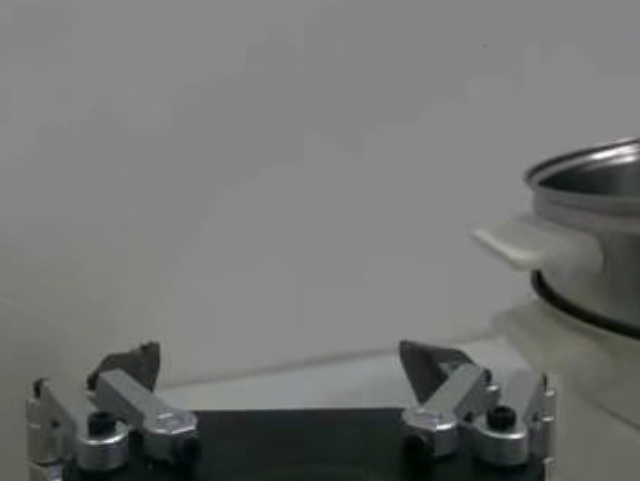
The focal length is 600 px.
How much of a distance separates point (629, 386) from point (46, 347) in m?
0.612

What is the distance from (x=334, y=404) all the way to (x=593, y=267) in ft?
1.114

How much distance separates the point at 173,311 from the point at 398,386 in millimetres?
268

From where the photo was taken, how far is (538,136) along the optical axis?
0.687m

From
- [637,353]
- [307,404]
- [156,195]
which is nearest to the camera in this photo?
[637,353]

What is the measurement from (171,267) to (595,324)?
46.9 cm

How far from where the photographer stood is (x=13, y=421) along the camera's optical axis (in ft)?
2.350

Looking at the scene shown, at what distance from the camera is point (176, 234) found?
0.681 meters

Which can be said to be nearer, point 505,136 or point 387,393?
point 387,393

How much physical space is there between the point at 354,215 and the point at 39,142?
0.368 metres

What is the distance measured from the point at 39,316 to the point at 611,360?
60.1cm

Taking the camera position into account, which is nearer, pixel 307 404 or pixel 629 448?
pixel 629 448

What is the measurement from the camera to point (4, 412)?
0.714 m

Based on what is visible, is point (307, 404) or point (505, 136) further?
point (505, 136)

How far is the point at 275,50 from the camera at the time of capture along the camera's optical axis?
645mm

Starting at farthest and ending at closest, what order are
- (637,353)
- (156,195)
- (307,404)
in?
(156,195) > (307,404) > (637,353)

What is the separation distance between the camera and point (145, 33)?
63.0 cm

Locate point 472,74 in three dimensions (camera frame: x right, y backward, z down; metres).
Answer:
(0.162, -0.667, -0.180)

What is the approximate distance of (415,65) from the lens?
2.165 ft

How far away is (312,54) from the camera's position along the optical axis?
649mm

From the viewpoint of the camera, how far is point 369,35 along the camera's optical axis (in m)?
0.649

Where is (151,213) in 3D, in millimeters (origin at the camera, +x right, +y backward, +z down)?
(-195, -674, -30)

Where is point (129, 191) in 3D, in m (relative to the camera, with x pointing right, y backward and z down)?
(-0.219, -0.666, -0.055)
